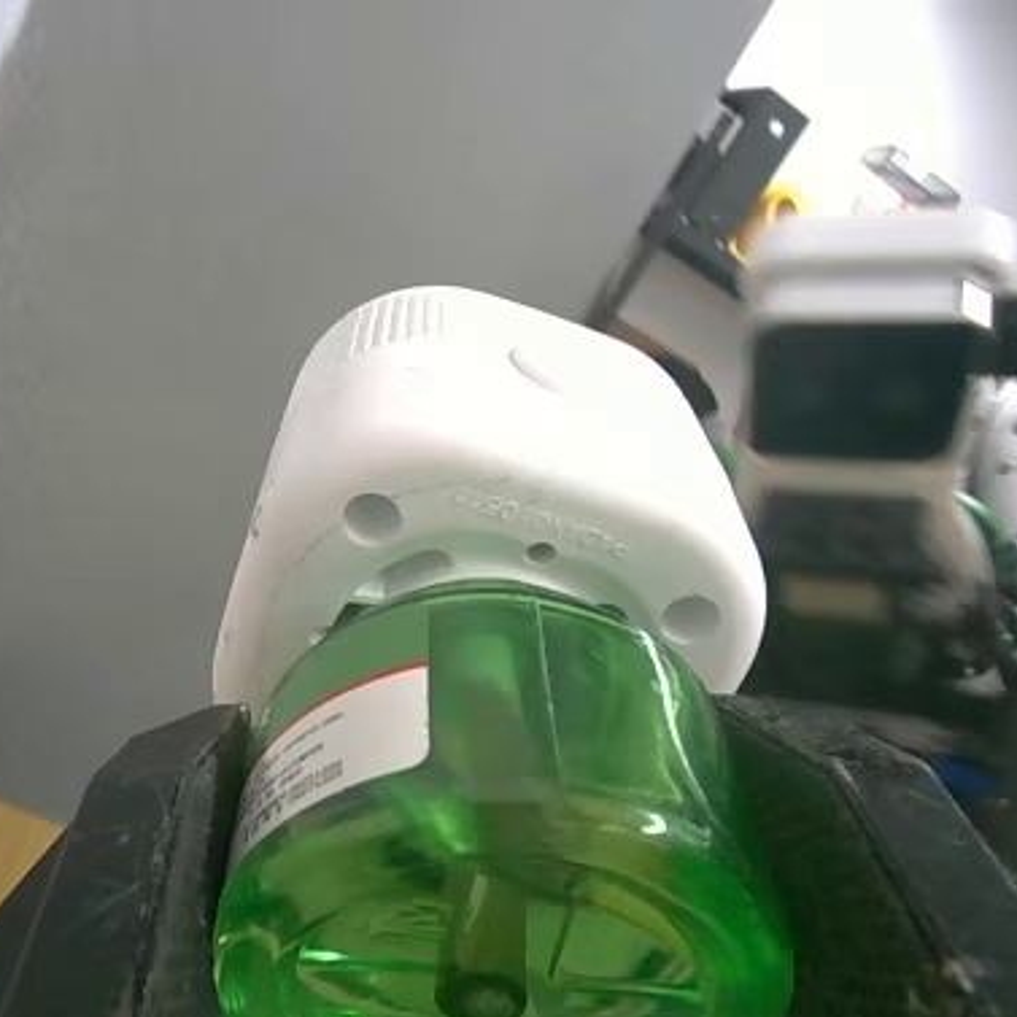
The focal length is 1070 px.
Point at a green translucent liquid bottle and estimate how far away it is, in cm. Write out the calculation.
Pixel: (503, 942)
Endpoints: (216, 961), (733, 799)
Size in the image = √((733 - 216)² + (961 - 799)²) = 542 px
Physical size ≈ 4.0 cm
Distance = focal length × physical size / size in the image = 1070 × 4.0 / 542 = 7.9 cm
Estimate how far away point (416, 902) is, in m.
0.075
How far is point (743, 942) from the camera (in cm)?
7.5
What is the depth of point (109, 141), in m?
0.587
